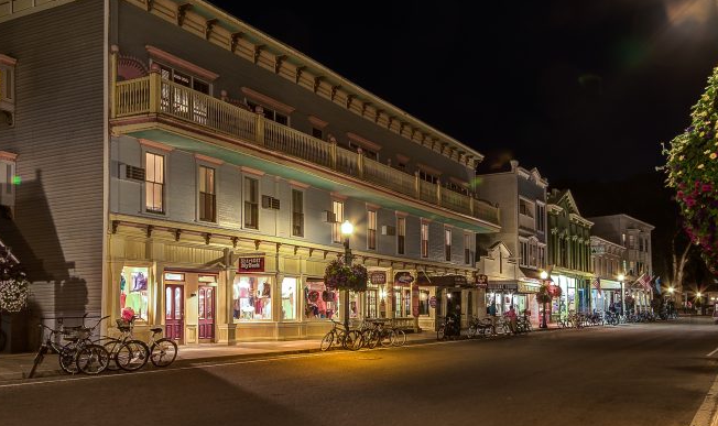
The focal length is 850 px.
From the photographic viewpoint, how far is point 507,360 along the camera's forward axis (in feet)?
75.3

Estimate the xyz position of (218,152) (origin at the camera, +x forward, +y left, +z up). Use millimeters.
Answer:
(27526, 4507, 1955)

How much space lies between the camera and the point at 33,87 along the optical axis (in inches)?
1034

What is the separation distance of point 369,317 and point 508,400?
2504 centimetres

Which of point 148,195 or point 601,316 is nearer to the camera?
point 148,195

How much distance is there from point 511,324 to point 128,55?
78.5 ft

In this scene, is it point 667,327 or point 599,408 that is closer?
point 599,408

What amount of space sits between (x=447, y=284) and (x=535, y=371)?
21962 millimetres

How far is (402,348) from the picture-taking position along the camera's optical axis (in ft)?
97.3

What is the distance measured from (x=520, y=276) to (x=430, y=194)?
47.2 ft

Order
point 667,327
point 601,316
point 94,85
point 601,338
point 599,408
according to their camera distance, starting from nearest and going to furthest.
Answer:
point 599,408 → point 94,85 → point 601,338 → point 667,327 → point 601,316

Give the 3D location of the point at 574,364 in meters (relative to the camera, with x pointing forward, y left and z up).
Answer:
(21.33, -5.40, -3.80)

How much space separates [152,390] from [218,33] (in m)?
16.6

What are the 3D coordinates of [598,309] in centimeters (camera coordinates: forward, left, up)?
(7788, -2200, -889)

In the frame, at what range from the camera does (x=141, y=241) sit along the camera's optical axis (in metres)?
25.3

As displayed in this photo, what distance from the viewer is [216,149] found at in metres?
26.9

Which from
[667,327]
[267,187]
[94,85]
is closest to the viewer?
[94,85]

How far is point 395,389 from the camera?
15.4 m

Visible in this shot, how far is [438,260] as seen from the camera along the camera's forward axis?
1832 inches

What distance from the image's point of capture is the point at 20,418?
460 inches

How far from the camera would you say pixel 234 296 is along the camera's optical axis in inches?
1137

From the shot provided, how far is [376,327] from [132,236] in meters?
8.99

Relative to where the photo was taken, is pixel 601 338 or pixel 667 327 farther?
pixel 667 327
